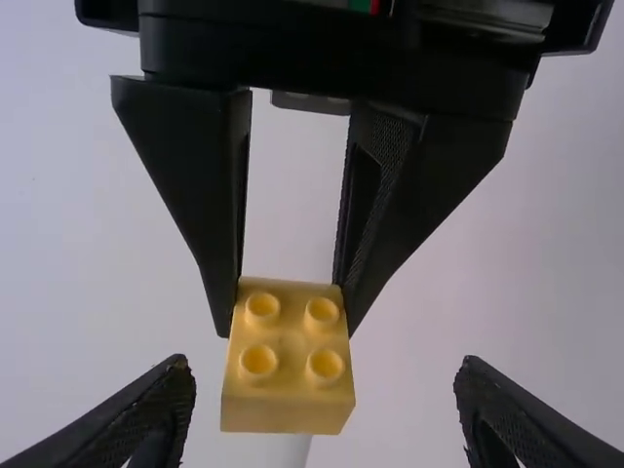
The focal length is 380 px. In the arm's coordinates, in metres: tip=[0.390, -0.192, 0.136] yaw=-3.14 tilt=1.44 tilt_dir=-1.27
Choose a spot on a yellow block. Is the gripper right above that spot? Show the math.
Yellow block: pixel (288, 355)
Where the gripper would land: (322, 375)
Error right in the image ≈ 0.002 m
Error up in the image ≈ 0.003 m
Image right, in the arm's axes = (cos(yaw), sin(yaw)) = (cos(-3.14), sin(-3.14)) = (-1.000, -0.002)
Image up, in the arm's axes = (-sin(yaw), cos(yaw)) = (0.002, -1.000)
Move = error right * image right + error up * image up = 0.002 * (-1.000, -0.002) + 0.003 * (0.002, -1.000) = (-0.002, -0.003) m
Target = tip + move = (0.390, -0.192) + (-0.002, -0.003) = (0.388, -0.195) m
Distance to move = sqrt((-0.002)^2 + (-0.003)^2) = 0.004 m
Lined up (within 0.02 m)? 0.004 < 0.02, so yes
